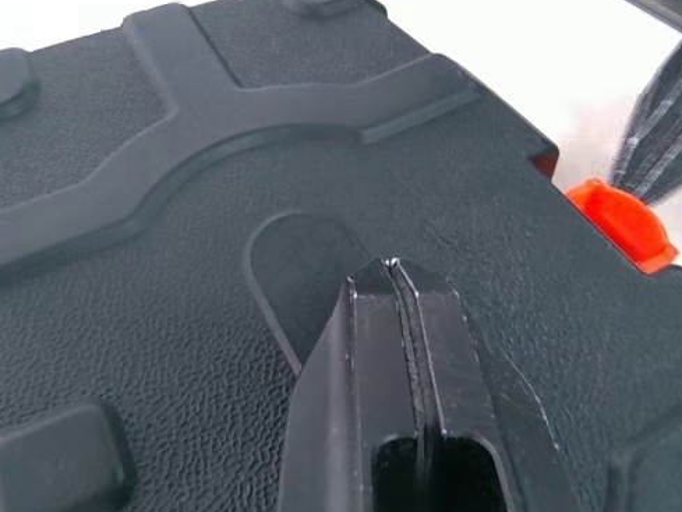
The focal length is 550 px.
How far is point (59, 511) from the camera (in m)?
0.096
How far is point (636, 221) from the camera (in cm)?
13.1
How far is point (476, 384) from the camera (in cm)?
6.4
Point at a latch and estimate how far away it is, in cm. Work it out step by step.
Location: (621, 225)
Edges: (586, 181), (669, 264)
Apparent size = √((669 - 586)² + (264 - 181)²) = 117 px
Physical size ≈ 2.7 cm
Distance = focal length × physical size / apparent size = 550 × 2.7 / 117 = 12.7 cm
